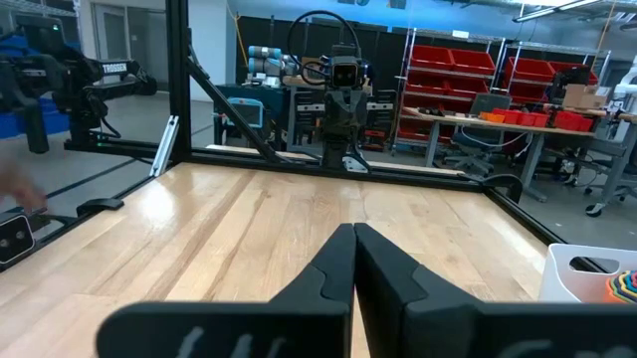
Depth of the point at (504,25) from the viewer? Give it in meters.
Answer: The camera is 4.219 m from the point at (504,25).
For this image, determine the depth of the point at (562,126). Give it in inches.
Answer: 117.4 in or so.
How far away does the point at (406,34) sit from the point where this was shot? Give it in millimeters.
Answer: That's 3755 mm.
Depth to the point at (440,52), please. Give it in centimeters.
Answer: Estimated at 366.9 cm.
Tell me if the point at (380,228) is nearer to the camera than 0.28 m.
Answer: nope
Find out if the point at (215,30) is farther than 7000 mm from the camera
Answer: nope
